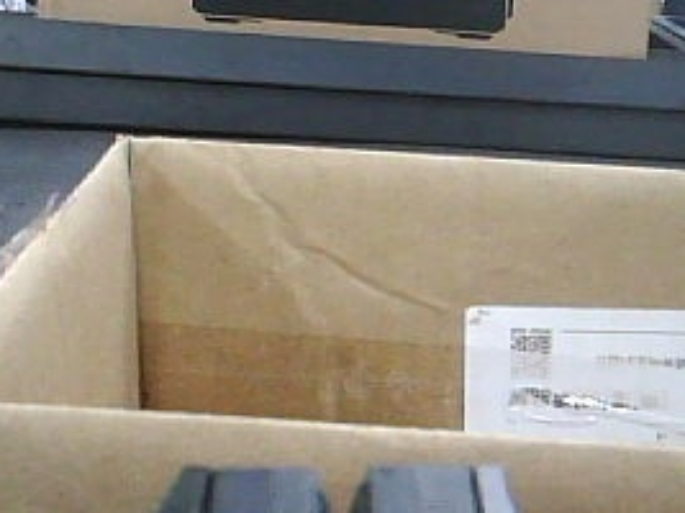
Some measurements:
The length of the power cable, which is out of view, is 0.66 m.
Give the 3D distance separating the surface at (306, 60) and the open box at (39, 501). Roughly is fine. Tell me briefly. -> About 0.75 m.
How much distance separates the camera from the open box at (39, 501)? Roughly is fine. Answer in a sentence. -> It's 0.21 m away.
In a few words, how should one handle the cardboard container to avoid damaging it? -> Grip its walls gently, without crushing.
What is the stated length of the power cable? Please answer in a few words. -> 0.66 m
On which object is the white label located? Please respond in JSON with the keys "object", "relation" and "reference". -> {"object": "white label", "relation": "on", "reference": "inner wall of the cardboard box"}
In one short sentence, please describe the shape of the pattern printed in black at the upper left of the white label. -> The printed pattern is roughly square.
